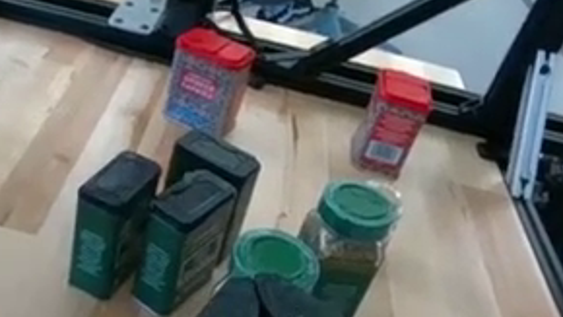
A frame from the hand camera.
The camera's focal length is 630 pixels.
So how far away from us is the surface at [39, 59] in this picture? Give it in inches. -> 25.0
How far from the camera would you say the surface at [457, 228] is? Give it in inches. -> 23.1
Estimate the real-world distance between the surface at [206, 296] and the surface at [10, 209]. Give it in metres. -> 0.161
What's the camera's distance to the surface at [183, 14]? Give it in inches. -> 27.0
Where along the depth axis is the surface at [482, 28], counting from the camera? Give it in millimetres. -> 3464
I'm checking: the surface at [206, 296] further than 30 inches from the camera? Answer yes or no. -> No.
